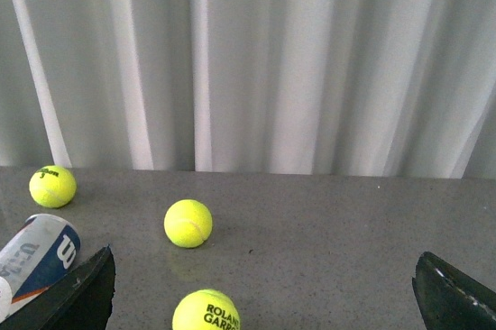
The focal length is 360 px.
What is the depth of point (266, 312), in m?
0.421
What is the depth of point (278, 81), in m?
0.652
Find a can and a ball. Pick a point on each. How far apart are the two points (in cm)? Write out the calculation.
Can: at (35, 260), depth: about 39.8 cm
Ball: at (206, 316), depth: about 33.7 cm
Offset in the image plane: about 19.8 cm
Depth offset = 39.8 - 33.7 = 6.1 cm
Total distance = sqrt(offset in the image plane^2 + depth offset^2) = sqrt(19.8^2 + 6.1^2) = 20.7 cm
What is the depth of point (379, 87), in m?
0.648
